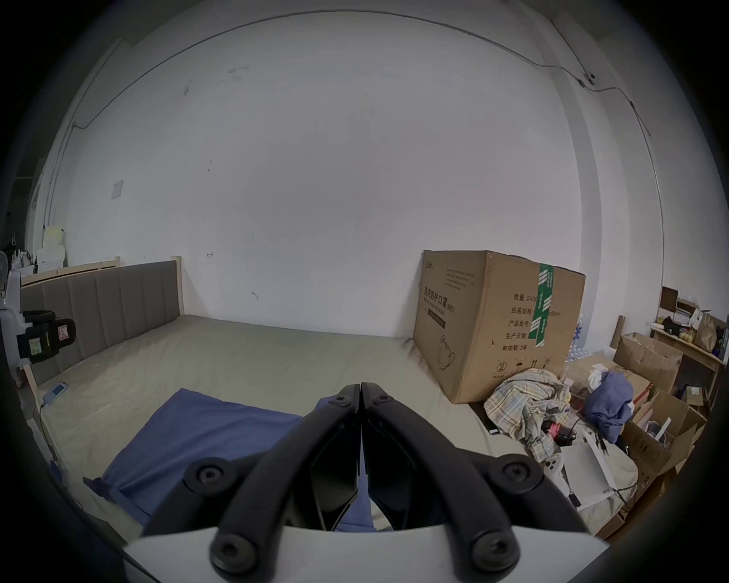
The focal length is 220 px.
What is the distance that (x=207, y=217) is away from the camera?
40.70 inches

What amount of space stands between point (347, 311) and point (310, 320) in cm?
21.5

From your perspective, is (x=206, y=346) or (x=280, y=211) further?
(x=280, y=211)

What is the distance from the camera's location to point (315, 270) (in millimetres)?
1122

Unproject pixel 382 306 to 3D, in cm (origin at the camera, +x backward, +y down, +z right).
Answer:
(-117.2, 8.1, 9.8)

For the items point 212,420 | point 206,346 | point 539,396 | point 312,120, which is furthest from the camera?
point 312,120

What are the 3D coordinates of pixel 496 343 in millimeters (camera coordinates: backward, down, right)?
(-567, 156, 403)

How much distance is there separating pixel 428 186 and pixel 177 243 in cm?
160.1

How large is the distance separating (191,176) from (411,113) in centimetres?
143.0

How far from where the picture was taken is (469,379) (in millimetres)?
591

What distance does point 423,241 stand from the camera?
1.115m

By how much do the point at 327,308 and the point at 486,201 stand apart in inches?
44.11

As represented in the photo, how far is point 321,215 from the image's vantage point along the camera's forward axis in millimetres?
1071

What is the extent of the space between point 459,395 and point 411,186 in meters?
1.012

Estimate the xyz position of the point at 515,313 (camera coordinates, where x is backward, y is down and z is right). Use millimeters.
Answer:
(-551, 65, 456)

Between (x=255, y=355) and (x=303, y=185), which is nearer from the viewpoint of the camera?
(x=255, y=355)

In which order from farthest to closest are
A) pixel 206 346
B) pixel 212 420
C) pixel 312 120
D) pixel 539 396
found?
pixel 312 120
pixel 206 346
pixel 539 396
pixel 212 420

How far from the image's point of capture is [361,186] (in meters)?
1.050

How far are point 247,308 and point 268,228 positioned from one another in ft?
1.570

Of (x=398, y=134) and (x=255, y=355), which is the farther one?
(x=398, y=134)

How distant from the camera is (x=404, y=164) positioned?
1031mm

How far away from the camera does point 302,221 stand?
1072mm

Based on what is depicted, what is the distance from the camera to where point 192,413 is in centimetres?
39.5
